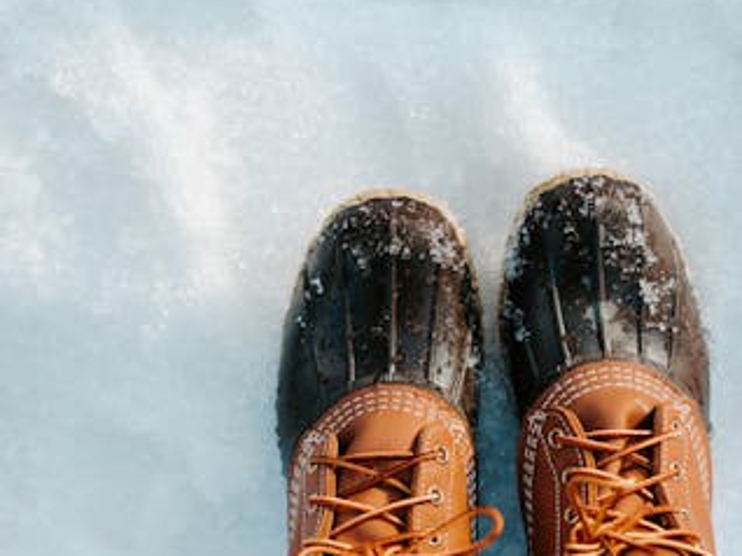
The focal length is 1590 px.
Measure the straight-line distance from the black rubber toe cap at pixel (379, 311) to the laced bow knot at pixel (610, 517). About 7 inches.
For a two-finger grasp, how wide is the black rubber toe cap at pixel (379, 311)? About 4 inches.
